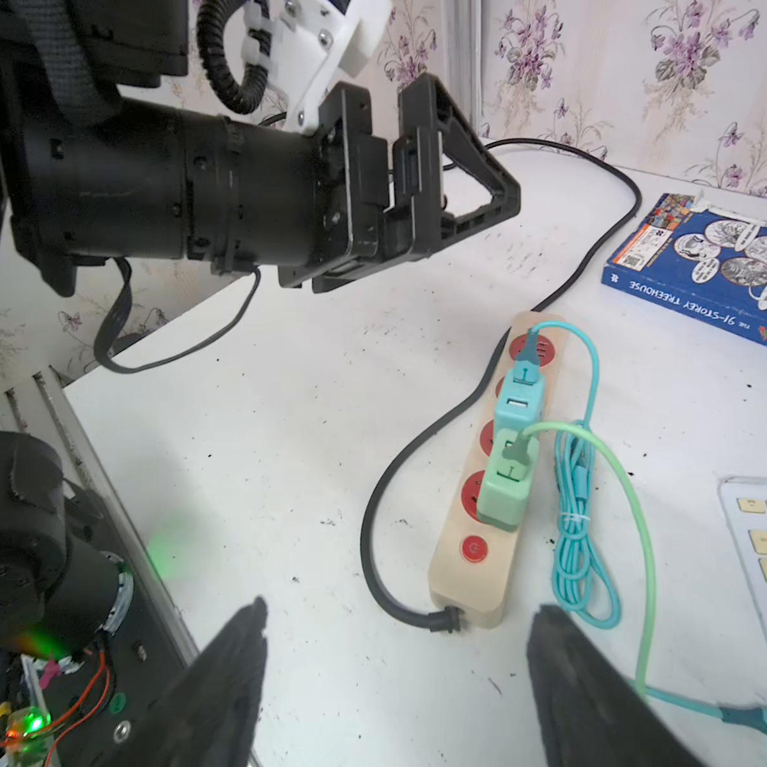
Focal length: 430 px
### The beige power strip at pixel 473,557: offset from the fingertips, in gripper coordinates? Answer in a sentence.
The TCP reaches the beige power strip at pixel 473,557 after a tool-frame translation of 1.9 inches to the right, 4.7 inches down and 5.1 inches forward.

